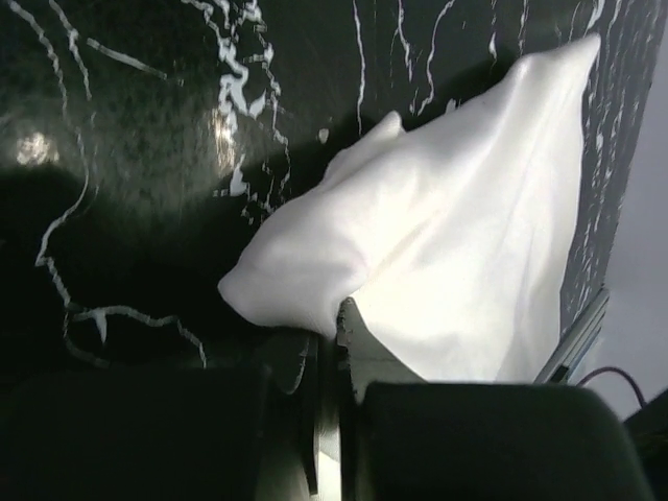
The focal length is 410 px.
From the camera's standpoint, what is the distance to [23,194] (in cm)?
8.4

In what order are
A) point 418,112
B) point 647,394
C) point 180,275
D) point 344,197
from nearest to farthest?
1. point 180,275
2. point 344,197
3. point 418,112
4. point 647,394

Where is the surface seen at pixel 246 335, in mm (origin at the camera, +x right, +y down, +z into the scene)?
(-30, 27, 137)

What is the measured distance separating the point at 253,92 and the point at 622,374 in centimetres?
80.3

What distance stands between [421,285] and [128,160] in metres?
0.132

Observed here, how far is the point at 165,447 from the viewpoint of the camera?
0.033 metres

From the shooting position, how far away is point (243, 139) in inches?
4.64

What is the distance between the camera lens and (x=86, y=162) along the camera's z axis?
0.298 ft

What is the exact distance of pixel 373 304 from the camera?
0.545 ft

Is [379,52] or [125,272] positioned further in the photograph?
[379,52]

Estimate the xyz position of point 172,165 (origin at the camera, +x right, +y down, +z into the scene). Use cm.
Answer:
(-4.2, -2.3, 10.5)

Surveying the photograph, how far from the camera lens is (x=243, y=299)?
121 mm

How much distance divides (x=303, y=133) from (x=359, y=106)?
2.8 cm

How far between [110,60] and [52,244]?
0.141ft

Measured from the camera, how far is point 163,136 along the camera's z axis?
0.333 feet

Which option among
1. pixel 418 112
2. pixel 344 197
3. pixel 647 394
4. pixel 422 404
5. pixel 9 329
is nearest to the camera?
pixel 422 404

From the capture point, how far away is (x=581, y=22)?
0.919 feet

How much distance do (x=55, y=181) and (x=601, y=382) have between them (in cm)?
84.6

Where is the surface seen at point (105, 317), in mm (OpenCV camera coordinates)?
(-58, 16, 103)

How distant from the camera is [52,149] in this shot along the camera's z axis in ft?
0.282

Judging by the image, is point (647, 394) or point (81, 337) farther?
point (647, 394)

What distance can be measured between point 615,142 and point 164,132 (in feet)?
1.597

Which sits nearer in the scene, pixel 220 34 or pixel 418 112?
pixel 220 34
